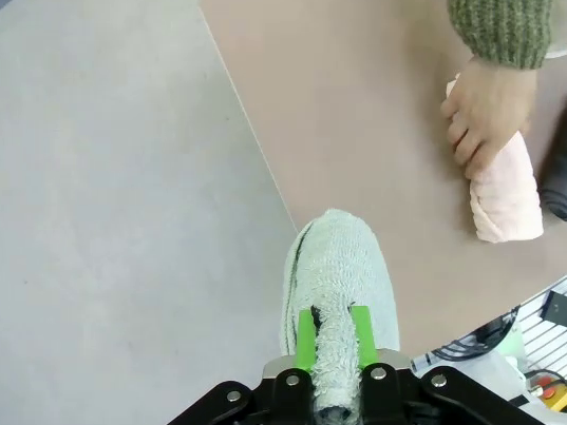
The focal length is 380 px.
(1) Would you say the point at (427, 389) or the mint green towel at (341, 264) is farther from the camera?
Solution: The mint green towel at (341, 264).
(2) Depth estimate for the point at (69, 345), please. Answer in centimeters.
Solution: 141.3 cm.
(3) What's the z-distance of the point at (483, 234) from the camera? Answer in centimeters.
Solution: 42.3 cm.
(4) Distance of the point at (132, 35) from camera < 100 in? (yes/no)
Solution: Yes.
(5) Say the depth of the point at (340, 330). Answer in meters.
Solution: 0.132 m.
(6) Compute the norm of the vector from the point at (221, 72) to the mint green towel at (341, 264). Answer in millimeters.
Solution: 1271 mm.
